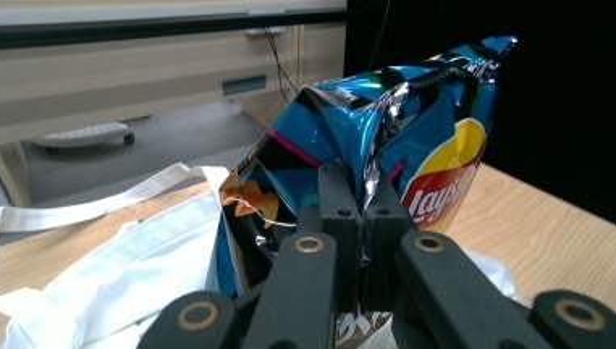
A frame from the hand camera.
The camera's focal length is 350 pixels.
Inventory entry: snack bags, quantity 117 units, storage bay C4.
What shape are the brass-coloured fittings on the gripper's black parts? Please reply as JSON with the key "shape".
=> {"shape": "round"}
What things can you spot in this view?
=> Lay's bag, black gripper, white fabric with a strap, wooden surface
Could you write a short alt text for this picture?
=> A black gripper pinches a shiny blue Lay's bag above a wooden surface with white fabric on it.
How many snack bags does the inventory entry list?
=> The entry lists 117 units of snack bags.
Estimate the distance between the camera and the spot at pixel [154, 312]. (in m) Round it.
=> About 0.29 m.
